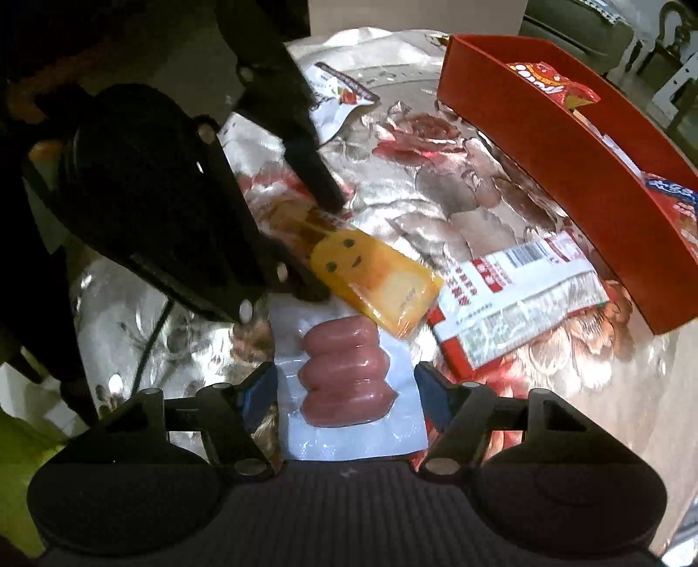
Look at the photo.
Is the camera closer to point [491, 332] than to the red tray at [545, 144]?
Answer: yes
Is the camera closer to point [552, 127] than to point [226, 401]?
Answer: no
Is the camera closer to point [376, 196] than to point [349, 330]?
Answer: no
